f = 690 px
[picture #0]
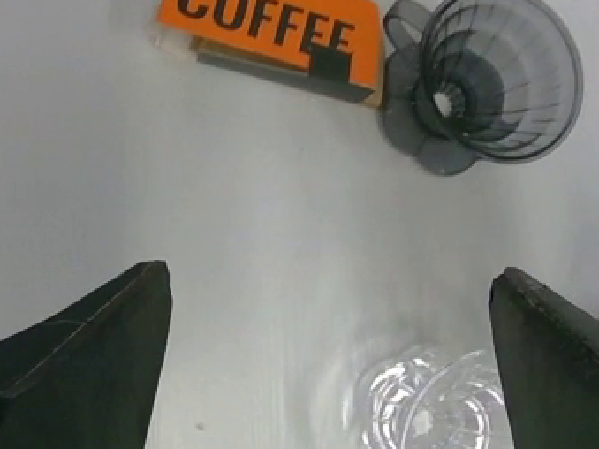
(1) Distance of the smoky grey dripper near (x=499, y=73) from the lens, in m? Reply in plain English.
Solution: Close to 0.437 m.
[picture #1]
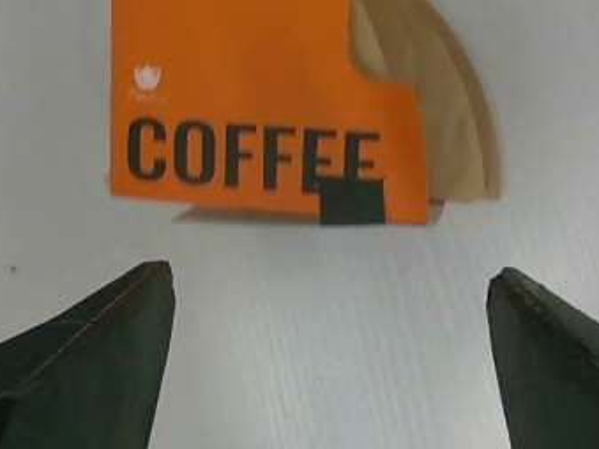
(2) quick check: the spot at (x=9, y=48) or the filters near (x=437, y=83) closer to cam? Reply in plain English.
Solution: Closer: the filters near (x=437, y=83)
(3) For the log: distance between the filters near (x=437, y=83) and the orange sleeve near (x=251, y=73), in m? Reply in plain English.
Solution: roughly 0.074 m
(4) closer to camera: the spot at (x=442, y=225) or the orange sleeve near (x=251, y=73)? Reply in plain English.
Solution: That's the orange sleeve near (x=251, y=73).
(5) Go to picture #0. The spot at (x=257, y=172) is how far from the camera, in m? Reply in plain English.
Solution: It's roughly 0.429 m from the lens.
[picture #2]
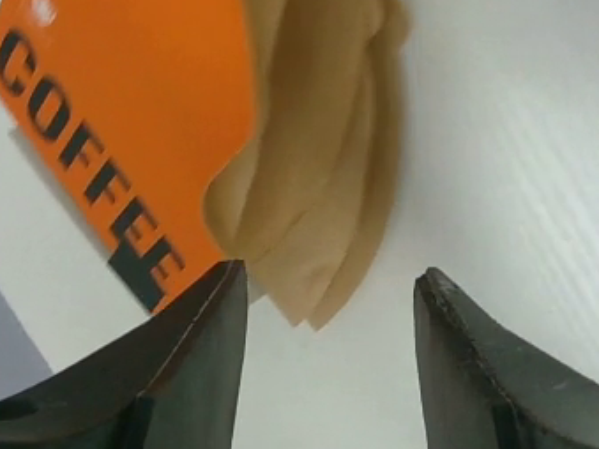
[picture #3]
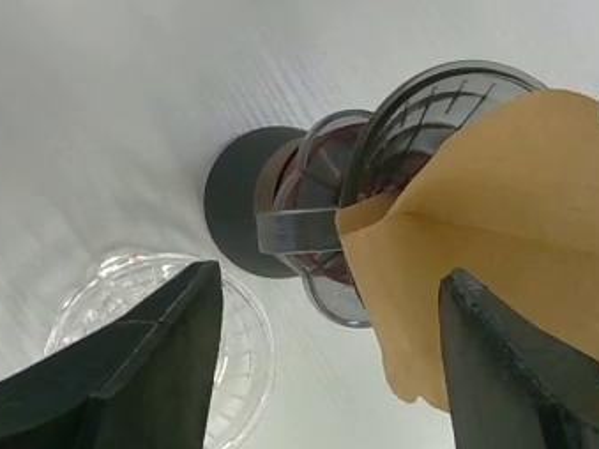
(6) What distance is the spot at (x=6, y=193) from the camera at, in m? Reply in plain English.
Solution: 0.368 m or so.
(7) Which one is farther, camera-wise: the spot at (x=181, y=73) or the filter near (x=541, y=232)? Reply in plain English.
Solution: The farther one is the spot at (x=181, y=73).
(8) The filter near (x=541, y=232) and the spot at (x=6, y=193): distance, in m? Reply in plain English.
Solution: roughly 0.276 m
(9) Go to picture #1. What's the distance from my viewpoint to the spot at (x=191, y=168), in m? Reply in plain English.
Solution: The spot at (x=191, y=168) sits about 0.261 m away.
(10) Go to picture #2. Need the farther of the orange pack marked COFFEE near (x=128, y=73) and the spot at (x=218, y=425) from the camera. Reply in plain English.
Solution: The orange pack marked COFFEE near (x=128, y=73) is further away.
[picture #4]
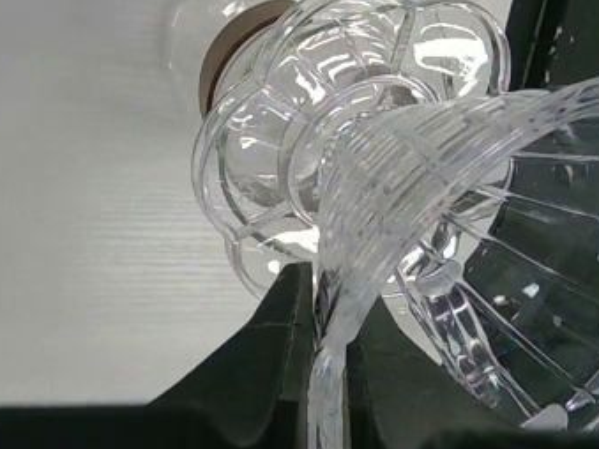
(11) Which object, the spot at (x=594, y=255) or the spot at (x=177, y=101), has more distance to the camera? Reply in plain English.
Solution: Farther: the spot at (x=177, y=101)
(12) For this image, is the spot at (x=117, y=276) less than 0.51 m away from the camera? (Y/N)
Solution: Y
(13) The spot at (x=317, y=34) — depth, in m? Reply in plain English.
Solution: The spot at (x=317, y=34) sits about 0.184 m away.
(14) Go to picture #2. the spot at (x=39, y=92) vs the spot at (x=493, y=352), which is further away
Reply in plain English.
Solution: My answer is the spot at (x=39, y=92).
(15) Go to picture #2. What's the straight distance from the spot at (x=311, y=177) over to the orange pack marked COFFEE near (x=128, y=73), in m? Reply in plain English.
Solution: Just about 0.063 m.
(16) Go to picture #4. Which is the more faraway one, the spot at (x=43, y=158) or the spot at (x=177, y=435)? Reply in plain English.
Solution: The spot at (x=43, y=158) lies farther out.
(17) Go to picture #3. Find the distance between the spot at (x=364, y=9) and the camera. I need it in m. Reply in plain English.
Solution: About 0.435 m from the camera.
